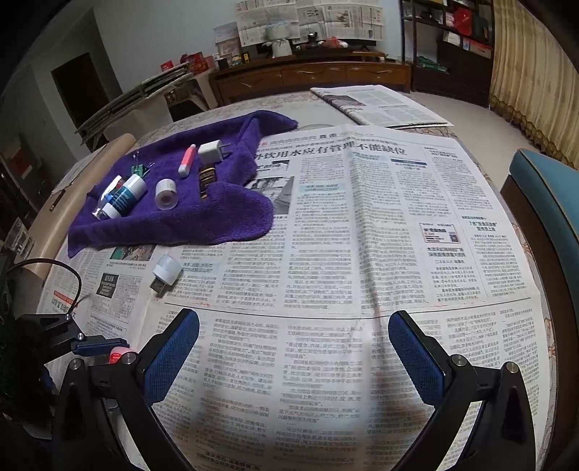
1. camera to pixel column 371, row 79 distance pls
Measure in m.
1.450 metres
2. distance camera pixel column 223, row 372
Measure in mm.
132 millimetres
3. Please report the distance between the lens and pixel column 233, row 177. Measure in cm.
21.0 centimetres
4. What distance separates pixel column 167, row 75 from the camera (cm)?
101.4 centimetres
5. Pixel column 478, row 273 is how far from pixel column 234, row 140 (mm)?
351 millimetres
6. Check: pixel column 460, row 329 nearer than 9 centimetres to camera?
nope
